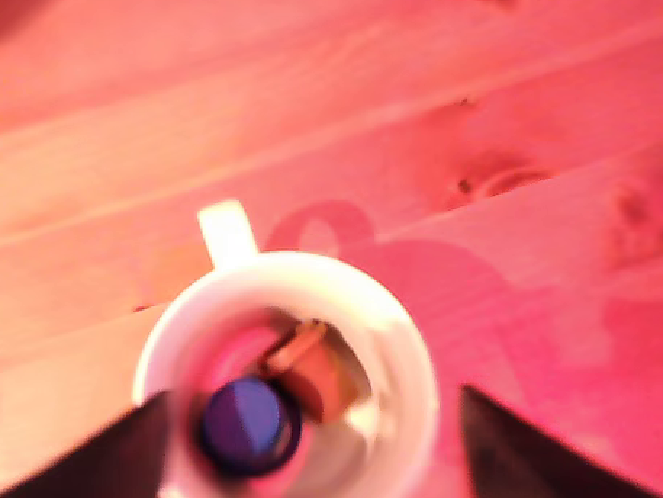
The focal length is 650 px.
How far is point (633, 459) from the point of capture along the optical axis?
260 mm

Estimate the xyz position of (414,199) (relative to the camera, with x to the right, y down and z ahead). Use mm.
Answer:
(35, -21, 282)

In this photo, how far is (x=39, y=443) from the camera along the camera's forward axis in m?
0.244

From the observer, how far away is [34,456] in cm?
24.3

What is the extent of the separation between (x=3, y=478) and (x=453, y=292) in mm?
190

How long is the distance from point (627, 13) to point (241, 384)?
0.247m

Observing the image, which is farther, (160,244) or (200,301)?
(160,244)

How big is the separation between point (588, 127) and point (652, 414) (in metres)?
0.123

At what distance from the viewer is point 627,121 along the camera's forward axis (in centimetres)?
29.9

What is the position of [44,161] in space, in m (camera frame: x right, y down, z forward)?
(-0.123, -0.037, 0.274)

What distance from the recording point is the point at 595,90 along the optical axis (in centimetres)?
30.2

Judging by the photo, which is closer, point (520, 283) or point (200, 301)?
point (200, 301)

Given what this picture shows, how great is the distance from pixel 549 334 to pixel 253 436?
0.438 ft

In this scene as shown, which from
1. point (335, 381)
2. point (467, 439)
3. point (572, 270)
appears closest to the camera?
point (467, 439)

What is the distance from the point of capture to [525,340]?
0.270m

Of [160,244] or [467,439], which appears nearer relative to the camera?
[467,439]

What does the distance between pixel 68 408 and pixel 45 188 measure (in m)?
0.093

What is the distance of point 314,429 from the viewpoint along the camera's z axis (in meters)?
0.249

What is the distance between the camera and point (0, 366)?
251mm

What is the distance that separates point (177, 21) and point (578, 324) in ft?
0.713

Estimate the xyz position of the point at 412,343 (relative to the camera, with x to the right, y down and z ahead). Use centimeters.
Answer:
(2.3, 2.7, 18.7)

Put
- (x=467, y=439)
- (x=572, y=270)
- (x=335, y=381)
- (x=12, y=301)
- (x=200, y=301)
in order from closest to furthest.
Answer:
(x=467, y=439) → (x=200, y=301) → (x=335, y=381) → (x=12, y=301) → (x=572, y=270)

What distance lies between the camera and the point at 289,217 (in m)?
0.276
